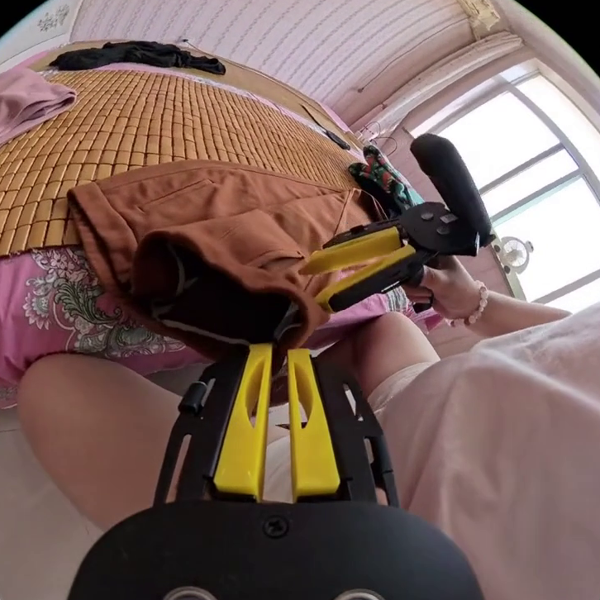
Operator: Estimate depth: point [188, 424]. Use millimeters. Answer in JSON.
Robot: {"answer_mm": 67}
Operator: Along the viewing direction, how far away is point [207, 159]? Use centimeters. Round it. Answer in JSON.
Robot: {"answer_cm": 37}
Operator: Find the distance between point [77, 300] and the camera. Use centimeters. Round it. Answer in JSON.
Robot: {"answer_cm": 16}
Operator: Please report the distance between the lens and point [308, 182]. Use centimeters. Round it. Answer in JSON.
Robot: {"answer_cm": 56}
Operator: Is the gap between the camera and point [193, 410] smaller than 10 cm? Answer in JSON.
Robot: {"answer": true}
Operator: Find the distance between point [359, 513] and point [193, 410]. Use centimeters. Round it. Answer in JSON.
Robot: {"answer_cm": 7}
